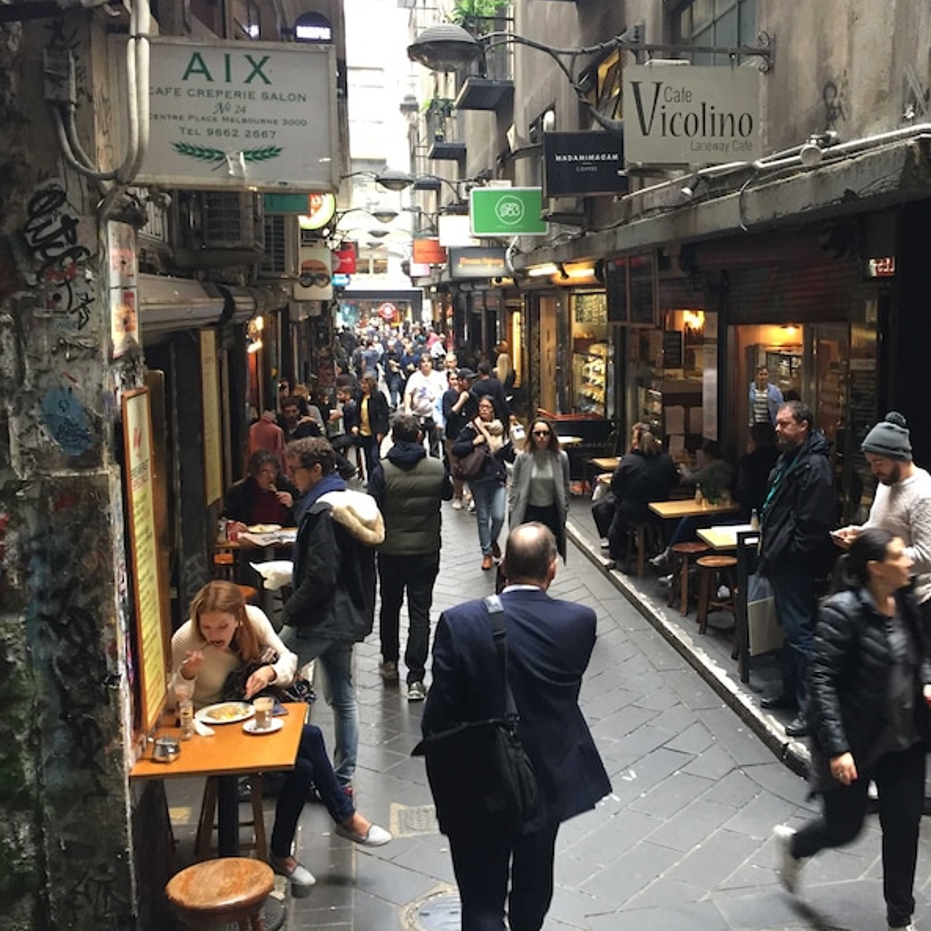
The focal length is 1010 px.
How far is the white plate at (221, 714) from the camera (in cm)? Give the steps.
Edges: (195, 717), (255, 710)
True size ≈ 27.4 cm
Size in the image = √((255 - 195)² + (717 - 710)²) = 60 px
Distance = focal length × true size / size in the image = 1010 × 27.4 / 60 = 461.2 cm
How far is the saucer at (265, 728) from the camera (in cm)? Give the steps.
Edges: (242, 726), (283, 725)
True size ≈ 18.5 cm
Size in the image = √((283 - 242)² + (726 - 725)²) = 41 px
Distance = focal length × true size / size in the image = 1010 × 18.5 / 41 = 455.7 cm
